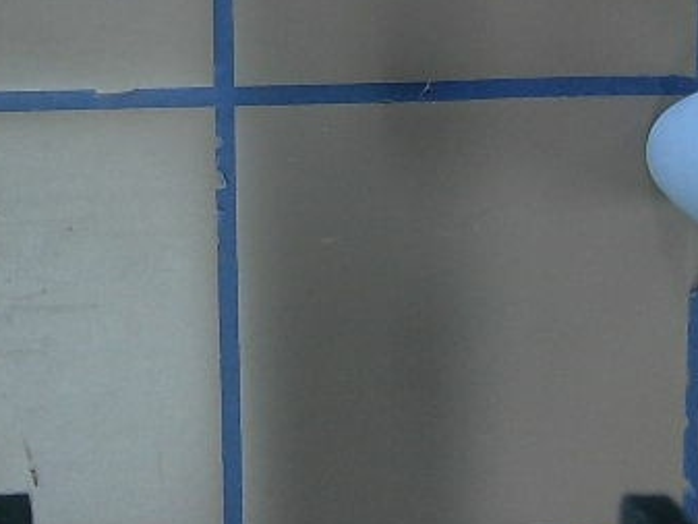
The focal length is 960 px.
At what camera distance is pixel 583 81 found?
0.486m

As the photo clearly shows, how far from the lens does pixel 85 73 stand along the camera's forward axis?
1.495 feet

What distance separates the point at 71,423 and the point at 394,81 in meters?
0.239

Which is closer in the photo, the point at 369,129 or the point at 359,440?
the point at 369,129

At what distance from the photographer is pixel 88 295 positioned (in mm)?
477

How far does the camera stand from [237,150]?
472mm

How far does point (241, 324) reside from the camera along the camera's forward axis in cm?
49.0

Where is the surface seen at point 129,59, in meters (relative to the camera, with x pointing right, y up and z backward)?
(-0.107, 0.099, -0.457)

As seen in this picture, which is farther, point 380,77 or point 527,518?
point 527,518

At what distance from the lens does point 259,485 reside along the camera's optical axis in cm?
50.8

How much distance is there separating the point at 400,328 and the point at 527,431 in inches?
3.39

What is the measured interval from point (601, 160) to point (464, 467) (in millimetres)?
172

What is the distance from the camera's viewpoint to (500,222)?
0.496 m

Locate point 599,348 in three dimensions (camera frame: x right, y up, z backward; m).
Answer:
(0.127, -0.044, -0.515)

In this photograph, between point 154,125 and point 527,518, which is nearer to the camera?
point 154,125

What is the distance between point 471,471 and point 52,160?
26.7 cm

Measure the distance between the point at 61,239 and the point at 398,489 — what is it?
8.54 inches

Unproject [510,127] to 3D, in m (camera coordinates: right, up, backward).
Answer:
(0.080, 0.067, -0.487)

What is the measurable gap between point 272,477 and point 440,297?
12.7cm

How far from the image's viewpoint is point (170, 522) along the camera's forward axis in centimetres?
50.6

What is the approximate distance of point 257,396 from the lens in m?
0.499
